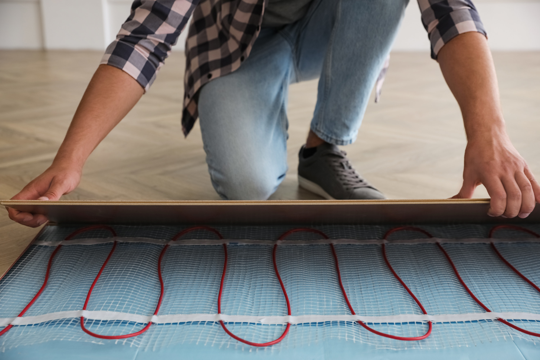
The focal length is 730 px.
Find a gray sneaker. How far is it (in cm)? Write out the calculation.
Pixel: (332, 176)
Edge pixels: (298, 156), (385, 197)
Span in the image = sqrt((385 - 298)^2 + (197 - 156)^2) = 96 px
Actual span ≈ 20.0 cm
Distance from the camera = focal length * actual span / span in the image = 730 * 20.0 / 96 = 152.1 cm
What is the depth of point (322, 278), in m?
1.12
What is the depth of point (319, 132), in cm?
153.0
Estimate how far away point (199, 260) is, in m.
1.17
